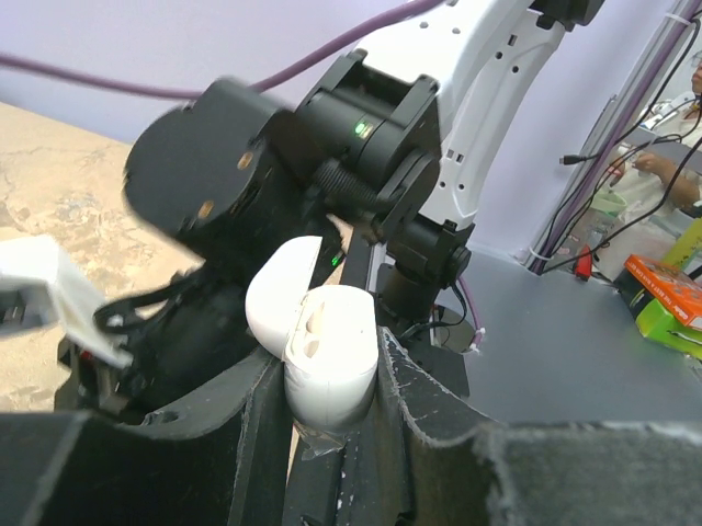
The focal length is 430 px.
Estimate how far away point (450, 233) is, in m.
0.428
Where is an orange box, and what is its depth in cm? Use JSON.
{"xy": [666, 282], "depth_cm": 69.5}
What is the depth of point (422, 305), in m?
0.500
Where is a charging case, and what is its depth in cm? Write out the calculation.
Pixel: (320, 329)
Opposite edges: (276, 356), (373, 307)
Apparent span = sqrt((373 - 276)**2 + (356 - 307)**2) = 109 px
Actual span ~ 3.1 cm
Distance = focal length * actual span / apparent span = 430 * 3.1 / 109 = 12.2 cm
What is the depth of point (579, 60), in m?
0.625
